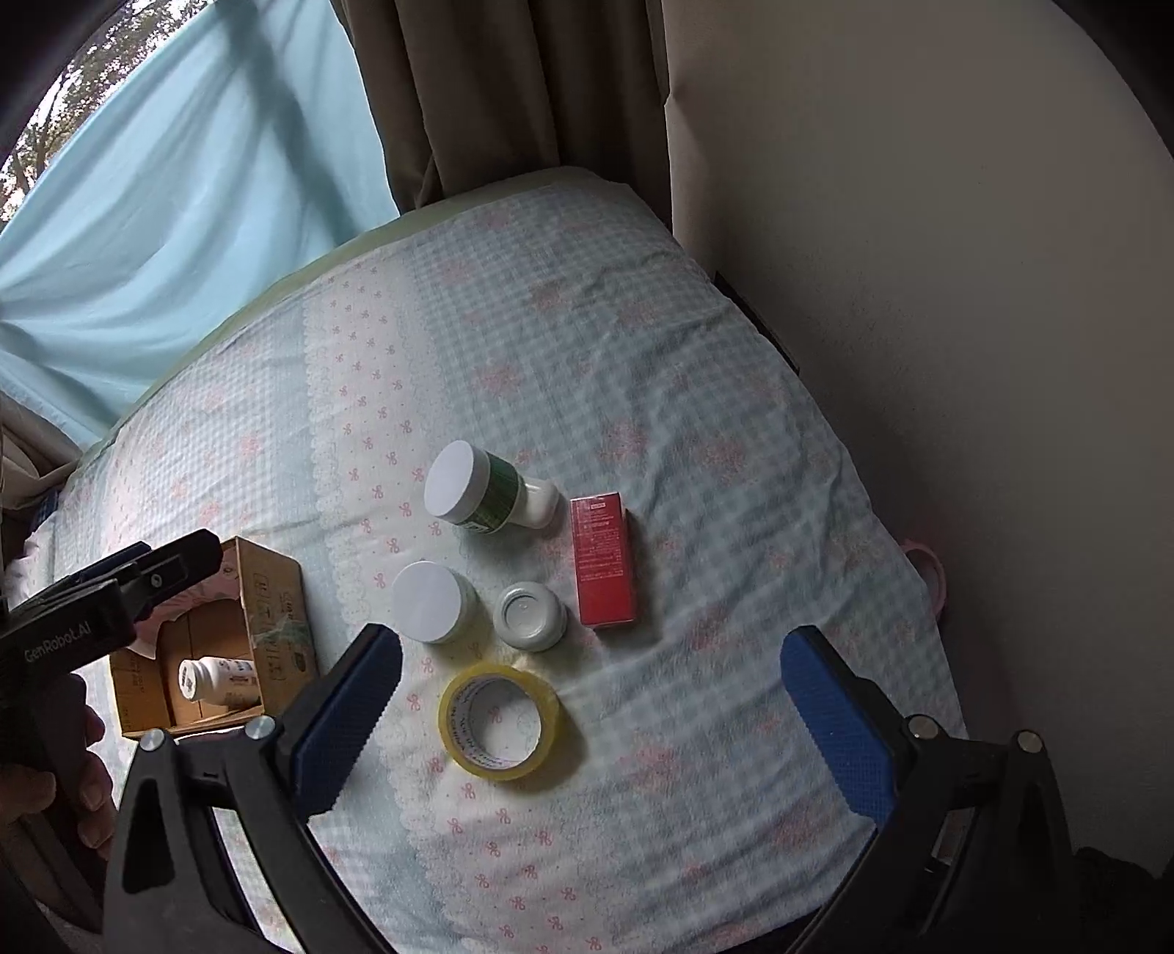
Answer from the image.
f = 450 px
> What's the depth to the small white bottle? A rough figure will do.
33 cm
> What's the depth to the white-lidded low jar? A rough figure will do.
35 cm
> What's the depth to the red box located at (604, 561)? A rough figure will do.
34 cm
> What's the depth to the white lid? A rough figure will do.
35 cm
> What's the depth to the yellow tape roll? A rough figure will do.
34 cm
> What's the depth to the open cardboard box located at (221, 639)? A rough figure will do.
38 cm
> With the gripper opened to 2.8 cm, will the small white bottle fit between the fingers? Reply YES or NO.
NO
